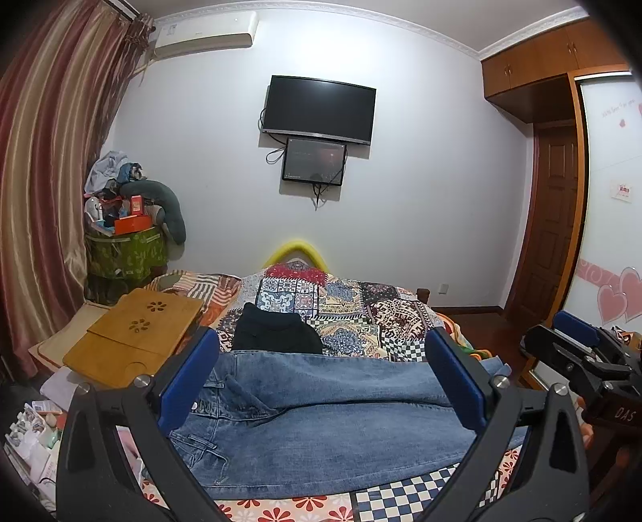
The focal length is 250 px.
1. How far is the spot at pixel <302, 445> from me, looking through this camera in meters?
roughly 0.27 m
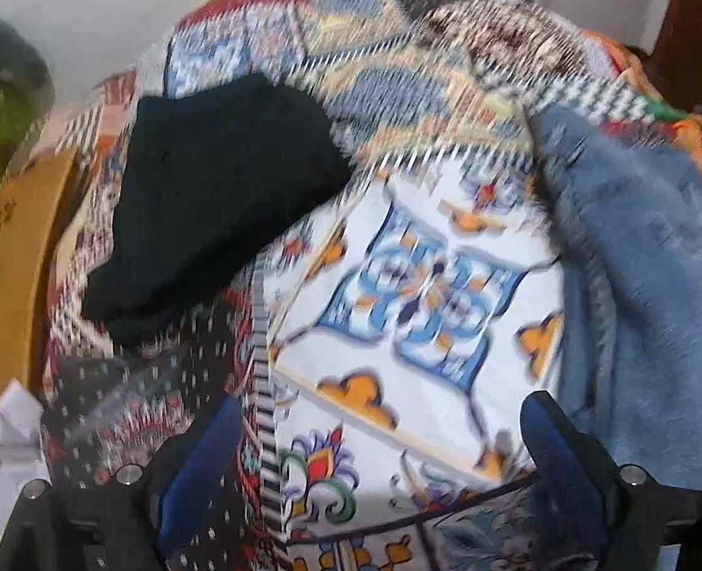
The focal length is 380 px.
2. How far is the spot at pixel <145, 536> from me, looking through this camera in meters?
roughly 0.05 m
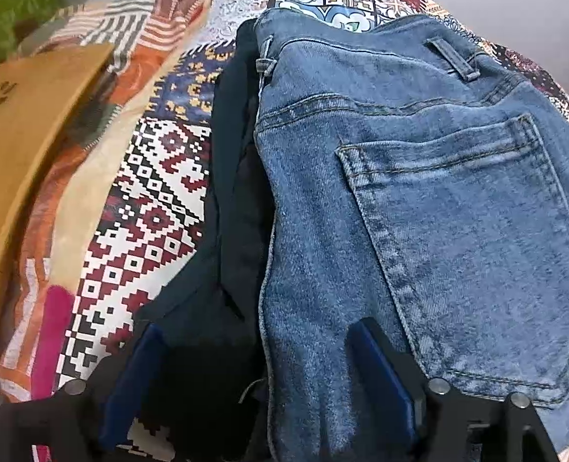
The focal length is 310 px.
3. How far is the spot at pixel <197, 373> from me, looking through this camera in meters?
roughly 0.11 m
